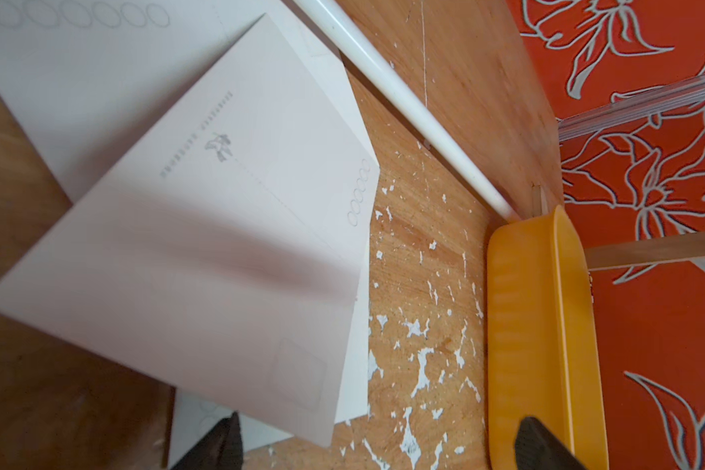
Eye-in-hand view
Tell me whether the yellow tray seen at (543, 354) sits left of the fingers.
No.
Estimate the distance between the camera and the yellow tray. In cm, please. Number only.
25.7
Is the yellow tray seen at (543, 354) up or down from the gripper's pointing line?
down
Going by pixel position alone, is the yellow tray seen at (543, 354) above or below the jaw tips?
Above.
